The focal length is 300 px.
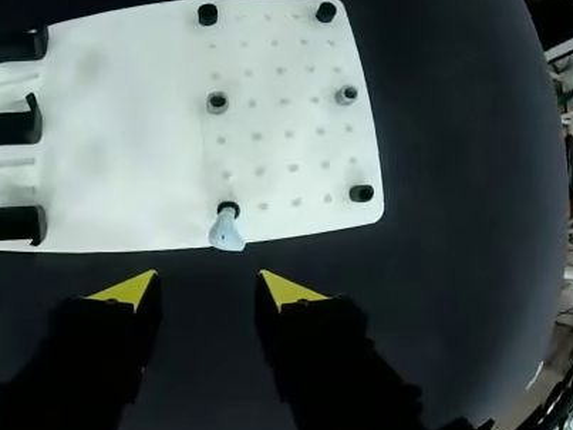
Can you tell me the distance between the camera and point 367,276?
0.198m

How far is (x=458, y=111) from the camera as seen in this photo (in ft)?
0.702

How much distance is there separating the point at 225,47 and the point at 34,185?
0.150m

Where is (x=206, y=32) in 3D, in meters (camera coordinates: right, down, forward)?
(-0.046, -0.113, 0.157)

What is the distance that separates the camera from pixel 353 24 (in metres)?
0.187

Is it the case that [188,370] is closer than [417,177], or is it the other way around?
[188,370]

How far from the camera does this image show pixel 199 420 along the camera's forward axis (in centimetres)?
18.0

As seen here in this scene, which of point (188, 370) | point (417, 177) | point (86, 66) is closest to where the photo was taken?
point (86, 66)

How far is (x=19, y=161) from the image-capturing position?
0.433 feet

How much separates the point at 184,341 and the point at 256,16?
0.215m

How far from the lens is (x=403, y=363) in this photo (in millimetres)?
216

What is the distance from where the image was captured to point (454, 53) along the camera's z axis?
8.39 inches

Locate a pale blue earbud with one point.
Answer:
(226, 227)

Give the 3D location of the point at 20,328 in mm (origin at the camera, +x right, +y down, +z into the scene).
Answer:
(-179, 93, 142)

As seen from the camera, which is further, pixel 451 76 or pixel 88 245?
pixel 451 76

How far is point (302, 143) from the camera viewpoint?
0.176m

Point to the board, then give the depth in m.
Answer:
(141, 121), 0.152 m

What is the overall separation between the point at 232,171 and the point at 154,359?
0.133 m

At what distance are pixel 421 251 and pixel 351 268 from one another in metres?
0.060
